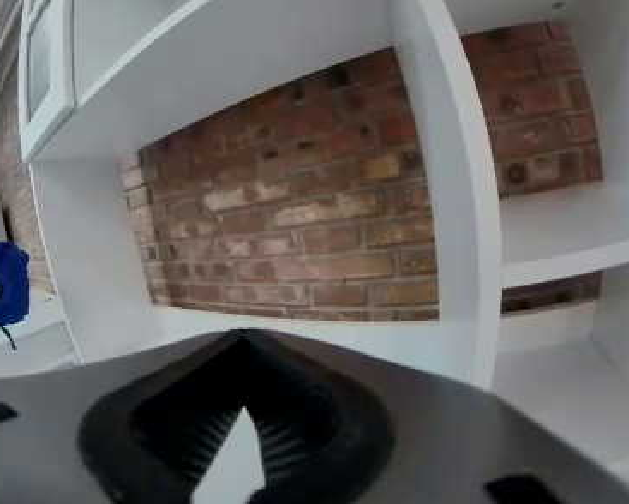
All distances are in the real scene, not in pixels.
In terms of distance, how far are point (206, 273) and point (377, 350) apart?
1.441 feet

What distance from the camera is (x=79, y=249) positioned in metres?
0.446

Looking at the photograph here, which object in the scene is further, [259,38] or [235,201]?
[235,201]

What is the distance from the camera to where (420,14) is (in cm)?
12.4

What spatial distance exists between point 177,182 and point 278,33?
0.484 metres

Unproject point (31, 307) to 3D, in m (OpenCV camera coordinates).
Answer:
(-1.430, 0.393, 0.872)

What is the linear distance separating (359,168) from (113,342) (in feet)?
2.285

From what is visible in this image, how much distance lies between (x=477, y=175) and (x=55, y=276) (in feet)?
2.303

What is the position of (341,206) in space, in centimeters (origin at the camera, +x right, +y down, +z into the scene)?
(5.2, -8.3, 48.2)

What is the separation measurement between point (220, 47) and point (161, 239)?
58.7 cm

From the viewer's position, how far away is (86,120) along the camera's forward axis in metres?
0.264

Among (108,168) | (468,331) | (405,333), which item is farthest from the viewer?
(108,168)

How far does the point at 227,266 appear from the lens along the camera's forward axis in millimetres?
607

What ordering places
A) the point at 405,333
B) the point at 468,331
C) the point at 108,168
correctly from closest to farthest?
1. the point at 468,331
2. the point at 405,333
3. the point at 108,168

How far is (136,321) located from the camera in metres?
0.594

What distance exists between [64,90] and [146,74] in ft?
0.462

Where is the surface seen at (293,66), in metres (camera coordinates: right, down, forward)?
(-0.018, -0.266, 0.313)

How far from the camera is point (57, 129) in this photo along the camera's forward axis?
25.0 centimetres

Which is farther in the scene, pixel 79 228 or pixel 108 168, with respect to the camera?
pixel 108 168

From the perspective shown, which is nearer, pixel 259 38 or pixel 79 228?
pixel 259 38

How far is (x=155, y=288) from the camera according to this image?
0.727m

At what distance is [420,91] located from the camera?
0.227 m

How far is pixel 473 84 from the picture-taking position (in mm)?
122
